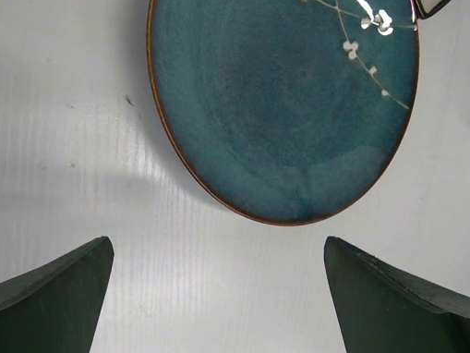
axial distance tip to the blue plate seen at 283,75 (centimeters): 14.7
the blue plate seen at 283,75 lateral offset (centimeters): 4.5 right
